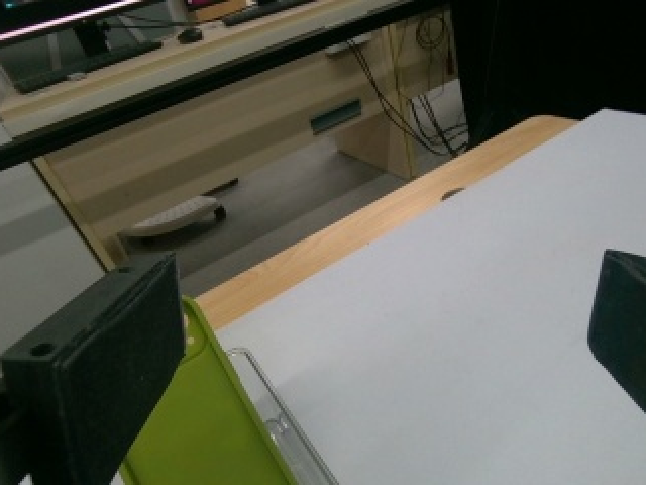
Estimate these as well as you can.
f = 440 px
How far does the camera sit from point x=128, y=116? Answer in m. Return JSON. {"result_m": 0.958}
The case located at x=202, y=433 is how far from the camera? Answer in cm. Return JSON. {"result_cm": 25.3}
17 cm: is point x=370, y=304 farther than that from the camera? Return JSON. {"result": true}
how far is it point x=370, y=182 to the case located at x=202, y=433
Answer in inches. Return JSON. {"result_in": 70.0}
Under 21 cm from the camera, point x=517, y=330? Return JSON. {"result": false}
